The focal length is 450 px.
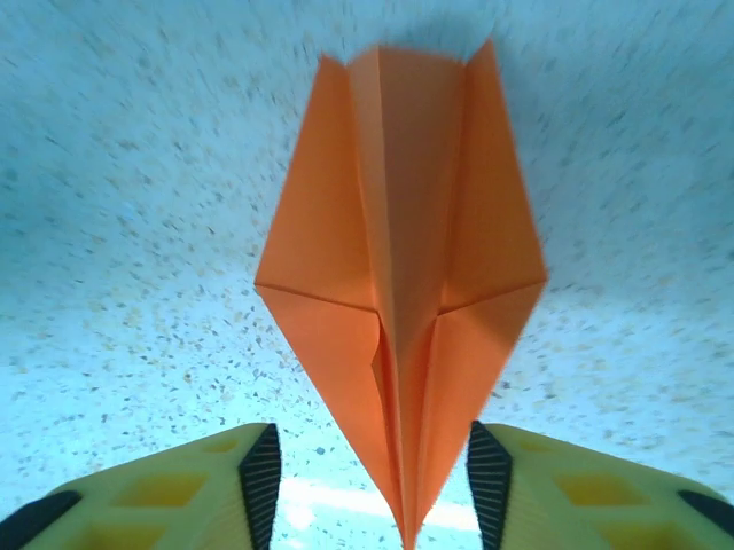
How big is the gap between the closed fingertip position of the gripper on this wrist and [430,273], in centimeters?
8.0

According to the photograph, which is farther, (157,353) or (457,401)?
(157,353)

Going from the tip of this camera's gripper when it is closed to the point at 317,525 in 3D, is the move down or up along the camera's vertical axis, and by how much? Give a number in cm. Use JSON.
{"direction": "down", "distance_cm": 7.2}

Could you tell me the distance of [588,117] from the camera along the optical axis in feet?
0.578

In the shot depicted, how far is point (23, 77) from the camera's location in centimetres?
21.3

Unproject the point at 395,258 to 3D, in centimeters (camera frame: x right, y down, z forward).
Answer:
(0.9, -0.7, 15.3)

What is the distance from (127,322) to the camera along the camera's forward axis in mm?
206

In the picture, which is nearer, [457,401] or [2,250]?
[457,401]

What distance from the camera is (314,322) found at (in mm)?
179

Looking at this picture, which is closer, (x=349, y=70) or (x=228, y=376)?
(x=349, y=70)

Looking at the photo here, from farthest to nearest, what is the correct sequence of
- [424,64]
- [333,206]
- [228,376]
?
[228,376] → [333,206] → [424,64]

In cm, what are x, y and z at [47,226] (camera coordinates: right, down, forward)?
(-15.3, -2.5, 21.2)

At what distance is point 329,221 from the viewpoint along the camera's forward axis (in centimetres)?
17.7

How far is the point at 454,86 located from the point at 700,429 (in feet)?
0.526

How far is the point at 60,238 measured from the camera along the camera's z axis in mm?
211

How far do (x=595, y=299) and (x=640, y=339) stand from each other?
0.023 meters

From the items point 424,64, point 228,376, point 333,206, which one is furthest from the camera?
point 228,376

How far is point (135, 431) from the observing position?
8.12 inches

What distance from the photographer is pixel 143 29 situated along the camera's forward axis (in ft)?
0.668

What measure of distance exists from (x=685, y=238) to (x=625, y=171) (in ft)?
0.113

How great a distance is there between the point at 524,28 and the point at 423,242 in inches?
3.98

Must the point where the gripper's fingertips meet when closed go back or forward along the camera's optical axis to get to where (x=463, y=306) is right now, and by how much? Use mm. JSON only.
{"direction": "forward", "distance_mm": 69}

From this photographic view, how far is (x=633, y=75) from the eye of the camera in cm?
17.4

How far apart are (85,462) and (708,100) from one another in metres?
0.309

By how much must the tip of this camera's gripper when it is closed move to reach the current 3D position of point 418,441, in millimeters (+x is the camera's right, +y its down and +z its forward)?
(17, 26, 75)

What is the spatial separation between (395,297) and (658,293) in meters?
0.105

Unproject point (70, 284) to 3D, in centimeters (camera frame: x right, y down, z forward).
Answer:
(-14.1, 0.2, 21.0)
